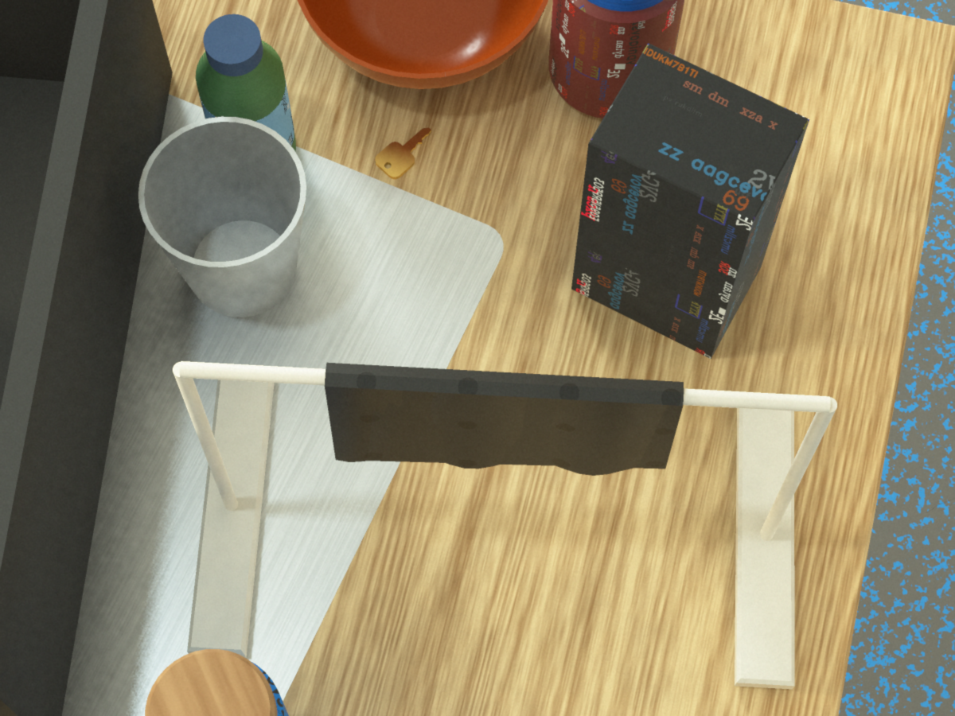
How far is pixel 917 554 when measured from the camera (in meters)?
1.721

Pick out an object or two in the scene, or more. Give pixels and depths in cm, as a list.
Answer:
- key (399,155): 114.6 cm
- cup (227,212): 111.9 cm

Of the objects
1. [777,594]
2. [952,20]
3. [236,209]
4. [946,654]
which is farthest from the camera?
[952,20]

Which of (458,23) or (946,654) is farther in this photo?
(946,654)

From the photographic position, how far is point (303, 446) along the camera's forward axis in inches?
42.64

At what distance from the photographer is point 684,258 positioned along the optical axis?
101.0 centimetres

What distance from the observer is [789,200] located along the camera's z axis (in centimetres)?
113.9

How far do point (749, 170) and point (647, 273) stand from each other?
0.116 metres

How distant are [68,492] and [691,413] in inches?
13.31

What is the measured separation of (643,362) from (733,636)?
16.1 cm

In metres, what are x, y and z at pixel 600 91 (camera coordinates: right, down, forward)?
(0.069, -0.151, 1.123)

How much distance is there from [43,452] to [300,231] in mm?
196

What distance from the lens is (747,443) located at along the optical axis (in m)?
1.072

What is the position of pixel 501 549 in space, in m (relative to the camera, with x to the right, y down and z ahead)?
(0.013, 0.102, 1.062)

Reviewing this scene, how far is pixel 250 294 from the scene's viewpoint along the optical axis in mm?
1072

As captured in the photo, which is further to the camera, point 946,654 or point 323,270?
point 946,654

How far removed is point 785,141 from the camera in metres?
0.955

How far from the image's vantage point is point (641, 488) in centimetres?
107.5
